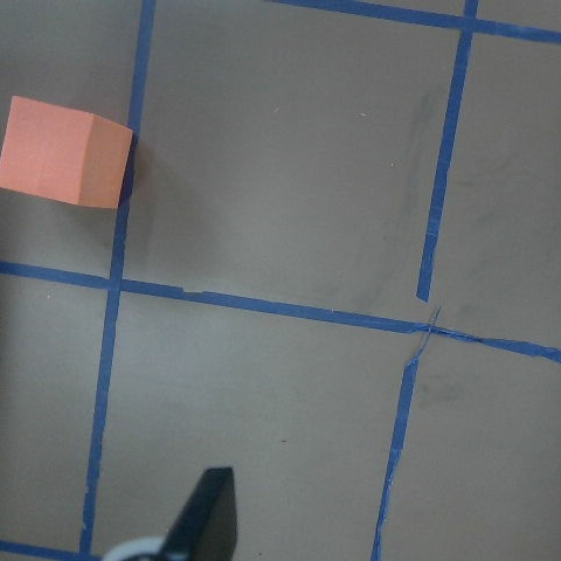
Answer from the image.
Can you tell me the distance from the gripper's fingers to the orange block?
approx. 12.7 inches
